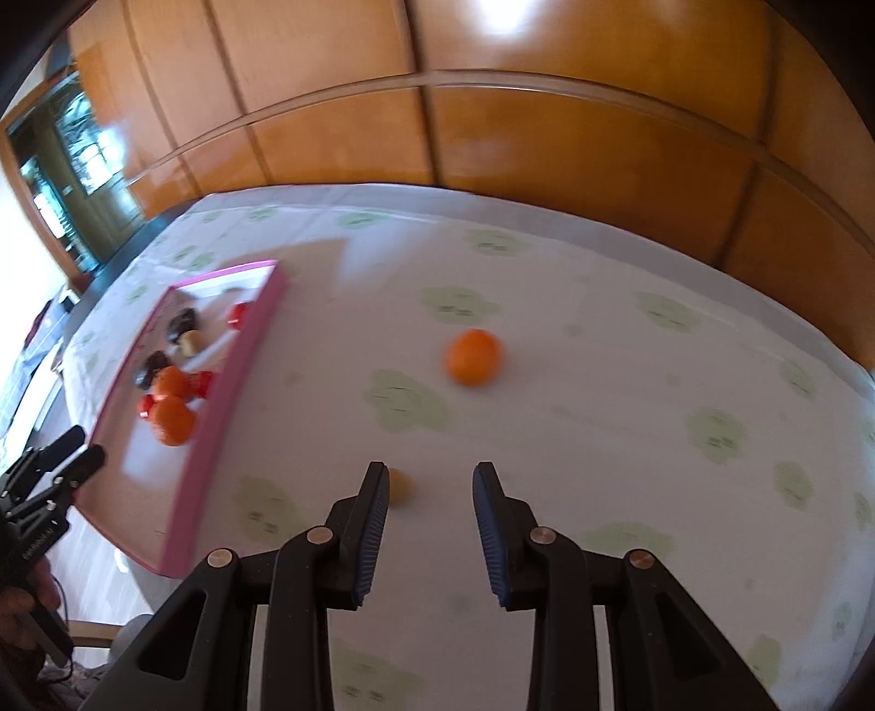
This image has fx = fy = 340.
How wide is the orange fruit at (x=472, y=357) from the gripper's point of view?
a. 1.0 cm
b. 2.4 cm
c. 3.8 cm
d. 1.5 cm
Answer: c
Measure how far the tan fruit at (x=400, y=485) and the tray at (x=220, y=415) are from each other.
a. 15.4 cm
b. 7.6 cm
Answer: a
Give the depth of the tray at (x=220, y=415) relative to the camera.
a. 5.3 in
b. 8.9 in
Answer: b
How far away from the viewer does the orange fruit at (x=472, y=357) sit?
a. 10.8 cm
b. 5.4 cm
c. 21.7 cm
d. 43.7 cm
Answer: c
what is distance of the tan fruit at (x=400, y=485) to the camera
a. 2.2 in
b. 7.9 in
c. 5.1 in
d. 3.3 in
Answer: b
